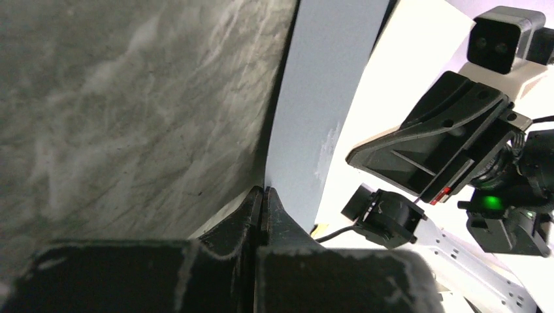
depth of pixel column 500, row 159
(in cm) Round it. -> Depth: 26 centimeters.
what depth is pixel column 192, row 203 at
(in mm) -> Its depth is about 110 millimeters.
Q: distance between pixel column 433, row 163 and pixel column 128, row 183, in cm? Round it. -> Just about 23 centimeters.
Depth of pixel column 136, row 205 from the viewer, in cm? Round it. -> Roughly 8 centimeters.
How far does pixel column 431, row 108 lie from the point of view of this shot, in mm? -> Pixel column 431, row 108 sits about 229 millimeters away.
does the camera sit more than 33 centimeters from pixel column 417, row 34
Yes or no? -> No.
